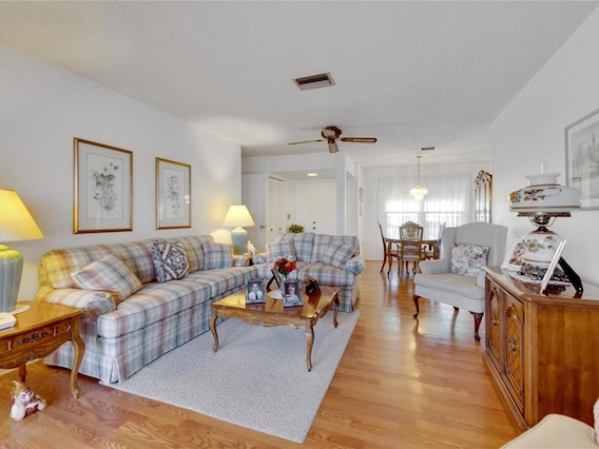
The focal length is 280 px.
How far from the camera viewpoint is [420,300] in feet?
12.7

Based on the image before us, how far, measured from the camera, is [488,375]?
2.05 m

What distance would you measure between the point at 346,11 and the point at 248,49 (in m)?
0.80

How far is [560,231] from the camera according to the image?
6.76 feet

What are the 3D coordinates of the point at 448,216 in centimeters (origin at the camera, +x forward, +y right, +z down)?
(668, 360, -19)

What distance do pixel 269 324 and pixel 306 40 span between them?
2.16 m

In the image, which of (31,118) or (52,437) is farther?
(31,118)

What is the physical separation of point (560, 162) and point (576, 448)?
6.59 feet

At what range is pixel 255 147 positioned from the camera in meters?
5.18

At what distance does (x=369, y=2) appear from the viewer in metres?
1.67

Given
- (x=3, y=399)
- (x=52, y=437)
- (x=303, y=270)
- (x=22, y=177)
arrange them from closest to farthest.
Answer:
(x=52, y=437) < (x=3, y=399) < (x=22, y=177) < (x=303, y=270)

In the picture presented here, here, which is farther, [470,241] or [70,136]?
[470,241]

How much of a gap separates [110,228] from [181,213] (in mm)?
991

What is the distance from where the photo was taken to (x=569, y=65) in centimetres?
198

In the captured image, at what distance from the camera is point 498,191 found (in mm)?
3432

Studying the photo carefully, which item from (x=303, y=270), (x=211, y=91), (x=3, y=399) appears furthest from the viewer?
(x=303, y=270)

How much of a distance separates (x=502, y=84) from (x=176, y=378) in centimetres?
386

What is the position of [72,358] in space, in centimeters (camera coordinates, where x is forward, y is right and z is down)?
(215, -172, 102)

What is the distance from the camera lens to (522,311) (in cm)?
149

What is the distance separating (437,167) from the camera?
6.80 meters

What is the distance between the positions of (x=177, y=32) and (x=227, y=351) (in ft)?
8.26

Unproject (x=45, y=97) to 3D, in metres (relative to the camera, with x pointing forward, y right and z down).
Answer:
(2.41, -2.15, -1.08)

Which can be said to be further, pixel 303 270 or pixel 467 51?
pixel 303 270
